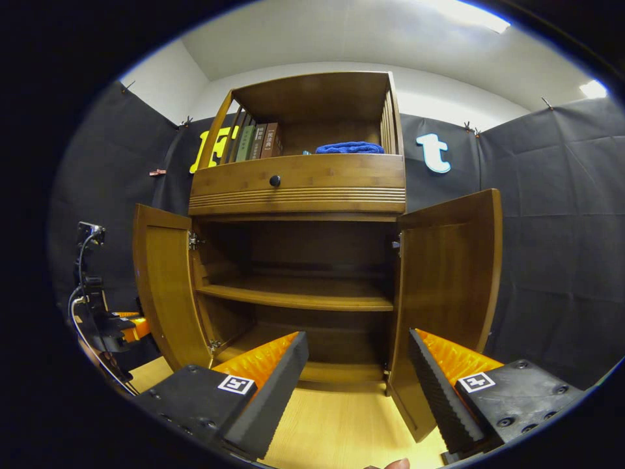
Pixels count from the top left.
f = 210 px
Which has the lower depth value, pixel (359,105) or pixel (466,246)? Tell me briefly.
Going with pixel (466,246).
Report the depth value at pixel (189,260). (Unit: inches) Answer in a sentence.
Pixel (189,260) sits about 11.6 inches away.
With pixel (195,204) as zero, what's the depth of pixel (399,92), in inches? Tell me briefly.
Approximately 11.1 inches.
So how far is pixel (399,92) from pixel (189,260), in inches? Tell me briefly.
Straight line: 34.4 inches.
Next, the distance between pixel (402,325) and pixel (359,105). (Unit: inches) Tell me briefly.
Straight line: 20.1 inches.
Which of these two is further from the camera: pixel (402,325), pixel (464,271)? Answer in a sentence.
Pixel (402,325) is more distant.
